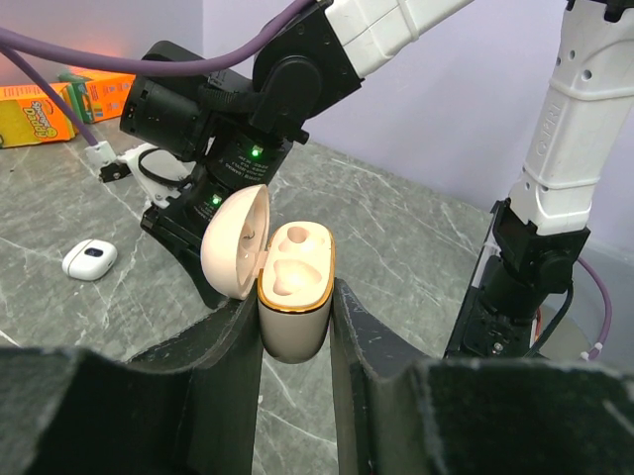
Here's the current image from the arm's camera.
[request] Tell me how far it is between the spot at pixel x=172, y=322 and the spot at pixel x=169, y=97. Report lengths in centimeters. Reply in plain English.
[reply] Straight-line distance, the spot at pixel x=172, y=322 to the spot at pixel x=169, y=97: 23.1 cm.
[request] Along the viewing direction, how far away is the spot at pixel x=169, y=97? Report lengths in centimeters. Use a full sentence.
[reply] The distance between the lens and the spot at pixel x=169, y=97 is 26.4 cm.
[request] How far apart, point to point, are the spot at pixel x=500, y=126 and the spot at pixel x=324, y=384? Report lengths in centimeters. Use a full sentence.
[reply] In the real scene, the spot at pixel x=500, y=126 and the spot at pixel x=324, y=384 are separated by 53.1 cm, point to point.
[request] What's the range from the camera to the spot at pixel x=448, y=330? Report lengths in centimeters. Use a full sentence.
[reply] The camera sees the spot at pixel x=448, y=330 at a depth of 45.3 cm.
[request] Please report the distance between the lens and the spot at pixel x=397, y=211. Report lengths in centimeters. Use a full sentence.
[reply] From the viewpoint of this photo, the spot at pixel x=397, y=211 is 64.0 cm away.
[request] Order the spot at pixel x=610, y=66 and the spot at pixel x=172, y=322 by distance to the camera: which is closest? Use a full sentence.
[reply] Of the spot at pixel x=610, y=66 and the spot at pixel x=172, y=322, the lower depth value goes to the spot at pixel x=610, y=66.
[request] Is it the spot at pixel x=500, y=126 or the spot at pixel x=324, y=384 that's farther from the camera? Use a full sentence.
[reply] Ranking the spot at pixel x=500, y=126 and the spot at pixel x=324, y=384 by depth, the farther comes out as the spot at pixel x=500, y=126.
